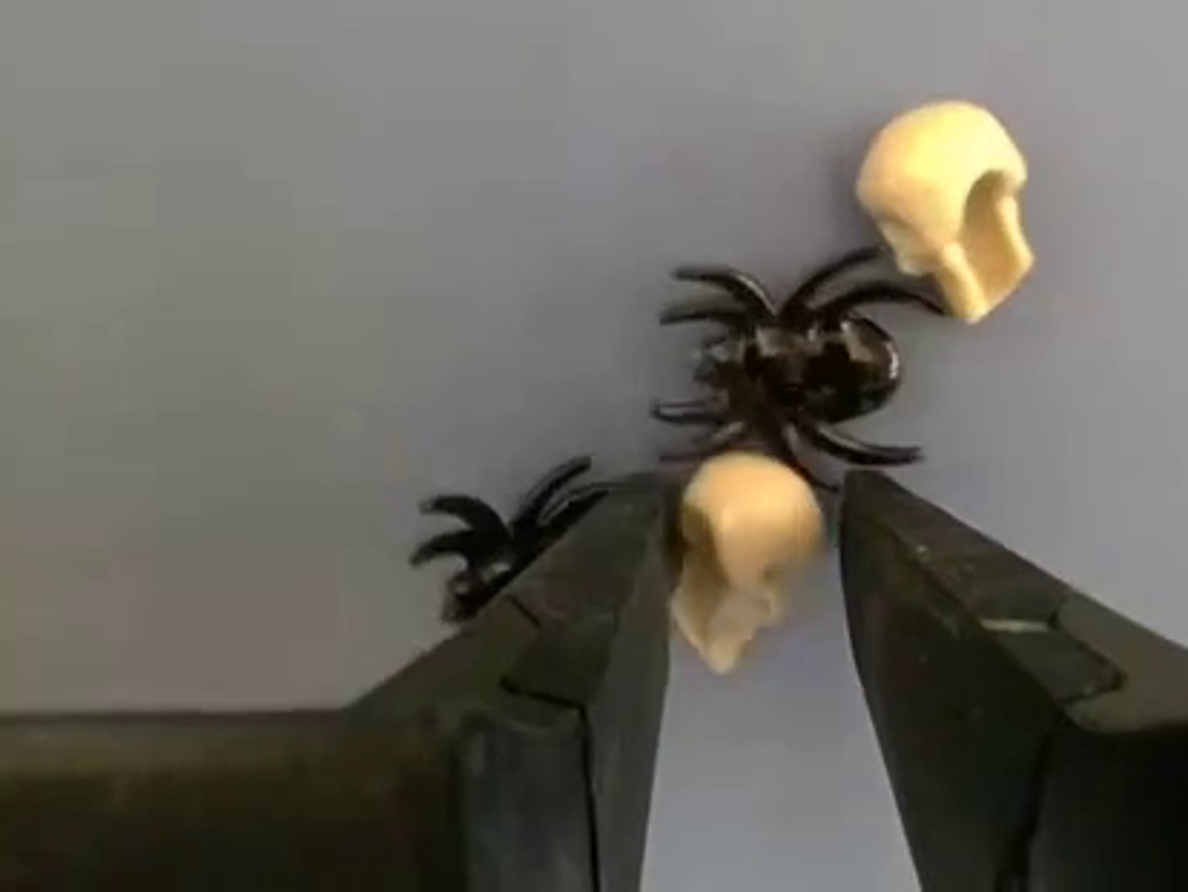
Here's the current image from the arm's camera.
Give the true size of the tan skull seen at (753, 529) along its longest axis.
2.3 cm.

